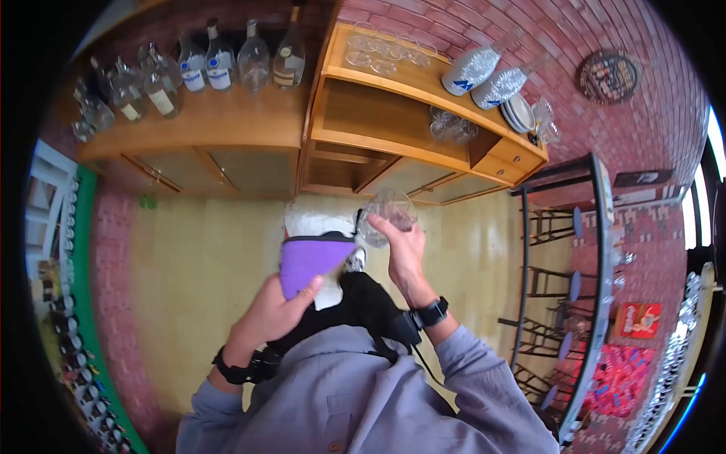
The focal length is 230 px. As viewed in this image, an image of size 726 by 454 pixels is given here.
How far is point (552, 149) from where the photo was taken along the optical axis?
998 mm

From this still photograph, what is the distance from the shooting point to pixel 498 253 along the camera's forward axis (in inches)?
71.89

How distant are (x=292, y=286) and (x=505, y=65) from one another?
2.777 ft

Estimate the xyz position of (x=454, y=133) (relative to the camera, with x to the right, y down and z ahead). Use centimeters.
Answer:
(27.7, -37.6, 77.4)

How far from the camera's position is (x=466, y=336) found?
33.9 centimetres

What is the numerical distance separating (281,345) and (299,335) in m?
0.043

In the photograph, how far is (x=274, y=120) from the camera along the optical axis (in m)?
0.562

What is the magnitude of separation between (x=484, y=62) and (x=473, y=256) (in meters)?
1.492

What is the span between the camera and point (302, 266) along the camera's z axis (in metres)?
0.263

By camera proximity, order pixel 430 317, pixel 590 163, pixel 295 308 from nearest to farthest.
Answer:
pixel 295 308
pixel 430 317
pixel 590 163

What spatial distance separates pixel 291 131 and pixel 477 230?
1583 mm

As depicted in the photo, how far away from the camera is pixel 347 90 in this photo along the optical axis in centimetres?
64.3

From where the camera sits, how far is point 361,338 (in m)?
0.391

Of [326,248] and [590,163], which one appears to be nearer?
[326,248]

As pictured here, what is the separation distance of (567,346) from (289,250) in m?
2.487

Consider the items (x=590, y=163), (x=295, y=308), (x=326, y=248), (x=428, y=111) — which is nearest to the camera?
(x=295, y=308)

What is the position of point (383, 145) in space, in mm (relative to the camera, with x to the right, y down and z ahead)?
(12, -273, 679)

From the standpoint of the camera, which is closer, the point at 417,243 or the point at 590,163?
the point at 417,243

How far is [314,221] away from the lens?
4.182 ft

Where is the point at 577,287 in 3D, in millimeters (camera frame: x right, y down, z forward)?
(1711, 459, 1425)

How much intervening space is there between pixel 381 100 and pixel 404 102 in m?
0.090

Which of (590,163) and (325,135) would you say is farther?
(590,163)

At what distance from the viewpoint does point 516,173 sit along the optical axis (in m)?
0.854
